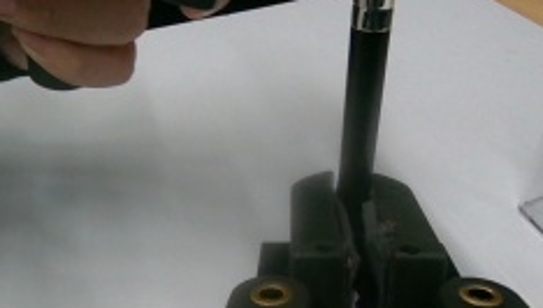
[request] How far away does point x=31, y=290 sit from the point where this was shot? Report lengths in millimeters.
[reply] Estimated at 265 millimeters.
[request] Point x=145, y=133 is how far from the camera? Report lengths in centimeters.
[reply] The camera is 36.9 centimeters from point x=145, y=133.
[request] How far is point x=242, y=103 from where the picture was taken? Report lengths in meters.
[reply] Roughly 0.389 meters from the viewpoint.
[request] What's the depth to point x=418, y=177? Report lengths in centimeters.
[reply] Roughly 30.6 centimeters.
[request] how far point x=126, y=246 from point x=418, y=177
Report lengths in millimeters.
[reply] My estimate is 178 millimeters.
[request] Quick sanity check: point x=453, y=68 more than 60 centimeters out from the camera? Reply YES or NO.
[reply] NO
